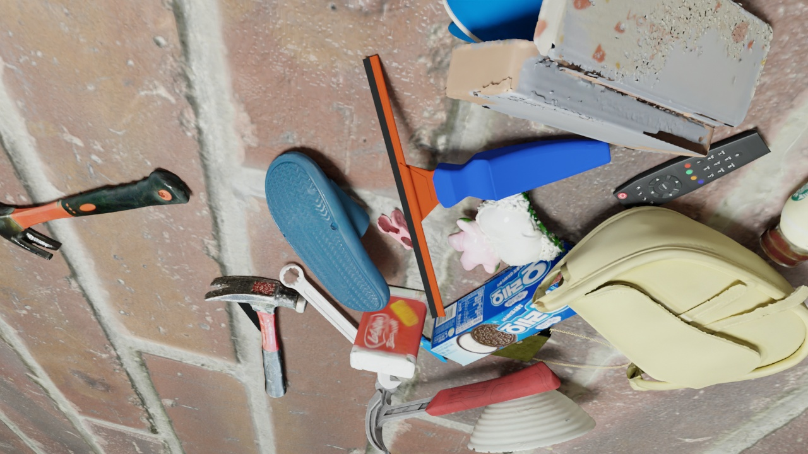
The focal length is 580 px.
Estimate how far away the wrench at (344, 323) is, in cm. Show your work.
Edges: (283, 266), (397, 388)
Actual size parallel to the image plane: about 23.1 cm
Size in the image = sqrt((397 - 283)^2 + (388 - 266)^2) = 167 px
Distance = focal length * actual size / size in the image = 580 * 23.1 / 167 = 80.2 cm
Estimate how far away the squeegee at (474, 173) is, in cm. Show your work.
Edges: (372, 54), (442, 316)
Actual size parallel to the image plane: about 24.2 cm
Size in the image = sqrt((442 - 372)^2 + (316 - 54)^2) = 271 px
Distance = focal length * actual size / size in the image = 580 * 24.2 / 271 = 51.8 cm
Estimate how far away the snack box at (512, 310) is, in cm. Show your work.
Edges: (434, 321), (560, 260)
Actual size parallel to the image plane: about 16.2 cm
Size in the image = sqrt((560 - 434)^2 + (321 - 260)^2) = 140 px
Distance = focal length * actual size / size in the image = 580 * 16.2 / 140 = 67.1 cm
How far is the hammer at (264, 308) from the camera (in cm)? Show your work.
Edges: (211, 282), (284, 394)
Actual size parallel to the image plane: about 20.6 cm
Size in the image = sqrt((284 - 211)^2 + (394 - 282)^2) = 134 px
Distance = focal length * actual size / size in the image = 580 * 20.6 / 134 = 89.2 cm
